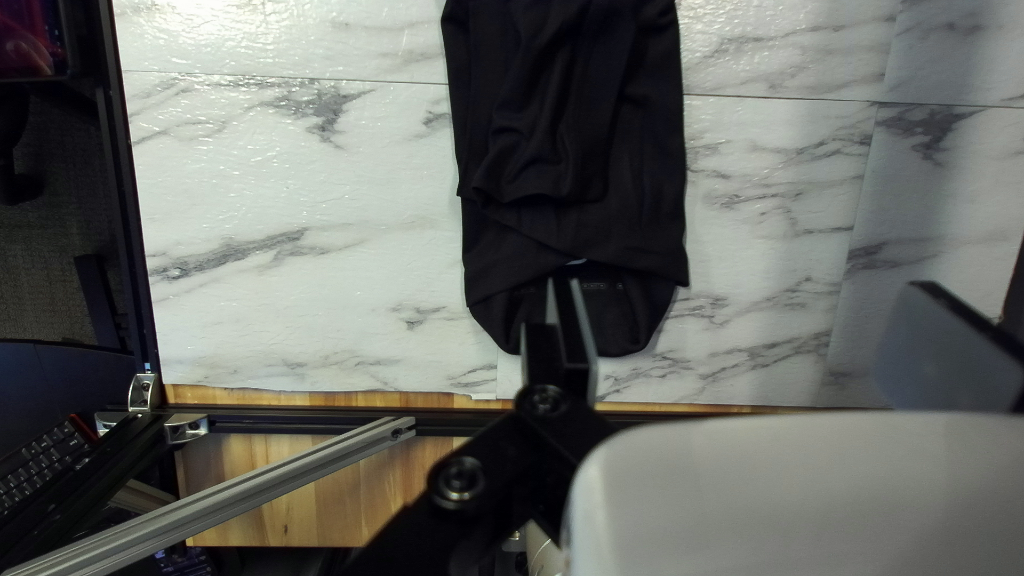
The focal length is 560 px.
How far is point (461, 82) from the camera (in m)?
0.447
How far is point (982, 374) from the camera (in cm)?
11.7
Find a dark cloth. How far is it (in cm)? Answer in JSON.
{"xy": [563, 64], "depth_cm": 41.4}
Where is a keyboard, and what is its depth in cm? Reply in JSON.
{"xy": [62, 445], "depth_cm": 69.9}
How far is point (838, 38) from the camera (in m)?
0.451
